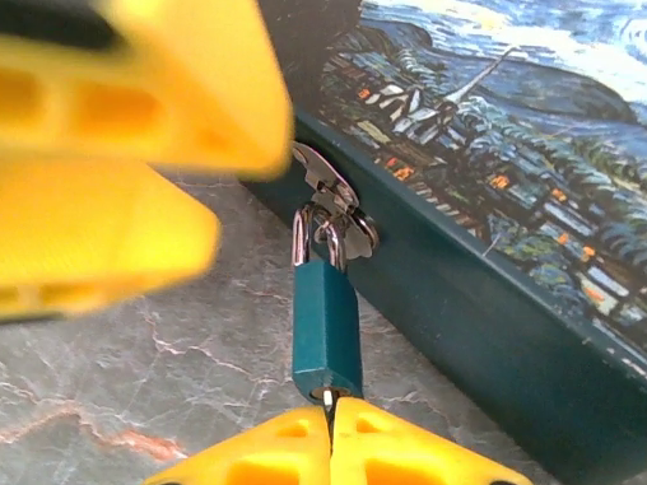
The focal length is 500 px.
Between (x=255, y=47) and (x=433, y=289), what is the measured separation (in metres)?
0.06

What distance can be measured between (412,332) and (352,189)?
0.180ft

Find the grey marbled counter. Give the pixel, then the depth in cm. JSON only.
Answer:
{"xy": [63, 373], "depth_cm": 16.5}

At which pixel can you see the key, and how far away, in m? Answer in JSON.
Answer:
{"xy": [326, 395], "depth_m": 0.097}

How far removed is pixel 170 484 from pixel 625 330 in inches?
2.65

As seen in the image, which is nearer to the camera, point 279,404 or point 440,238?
point 440,238

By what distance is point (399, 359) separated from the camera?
0.15 meters

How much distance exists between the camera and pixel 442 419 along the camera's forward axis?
139mm

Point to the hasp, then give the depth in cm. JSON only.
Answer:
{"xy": [331, 194], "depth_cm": 11.4}

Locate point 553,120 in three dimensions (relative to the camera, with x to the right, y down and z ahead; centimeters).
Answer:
(4.4, -2.4, 9.4)

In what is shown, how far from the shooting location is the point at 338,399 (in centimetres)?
9.8

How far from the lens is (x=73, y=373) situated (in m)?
0.17

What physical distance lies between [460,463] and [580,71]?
0.08 m

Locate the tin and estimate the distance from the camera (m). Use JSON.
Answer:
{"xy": [533, 232], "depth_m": 0.082}

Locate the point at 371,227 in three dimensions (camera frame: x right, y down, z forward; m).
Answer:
(0.011, -0.003, 0.111)

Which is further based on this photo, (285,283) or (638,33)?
(285,283)

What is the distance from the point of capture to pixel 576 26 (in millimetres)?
108

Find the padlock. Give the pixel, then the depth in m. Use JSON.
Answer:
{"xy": [326, 327], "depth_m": 0.099}

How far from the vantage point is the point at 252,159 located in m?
0.07

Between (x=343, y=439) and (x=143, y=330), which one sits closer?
(x=343, y=439)

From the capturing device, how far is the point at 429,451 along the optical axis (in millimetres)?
72

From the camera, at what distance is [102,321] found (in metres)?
0.17
